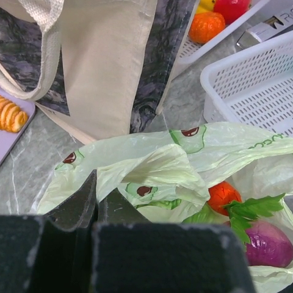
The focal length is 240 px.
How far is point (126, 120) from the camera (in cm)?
31.8
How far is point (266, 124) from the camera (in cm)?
46.7
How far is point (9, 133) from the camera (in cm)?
43.6
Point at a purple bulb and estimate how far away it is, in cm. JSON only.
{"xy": [268, 241], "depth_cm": 23.8}
